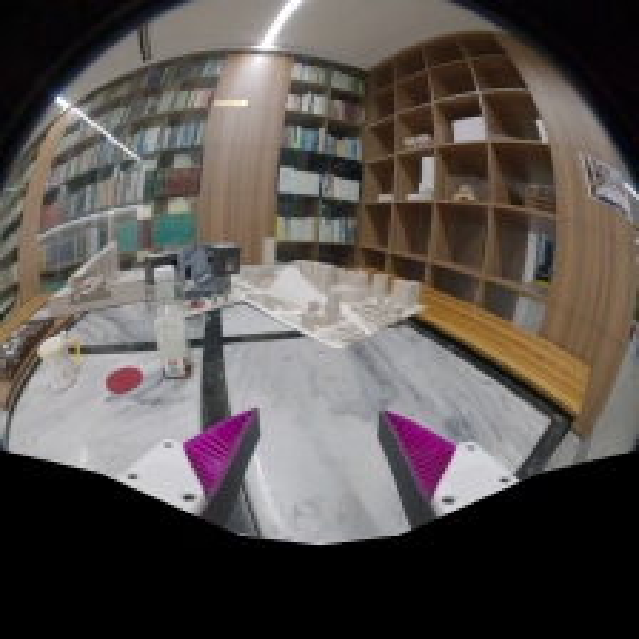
In terms of depth, which comes first from the camera: the point at (446, 183) or the point at (249, 312)? The point at (249, 312).
Is the point at (144, 397) nearer than 100 mm to the camera or not? Write 1 for yes and 0 for no. 0
So how far away from us is the point at (509, 183) in this picture? Roughly is fine. 1210 mm.
What depth would a depth sensor at the camera report for the point at (149, 243)? Roughly is fine. 1888 mm.
Which one is deeper in the image, the point at (303, 520) or the point at (389, 329)? The point at (389, 329).
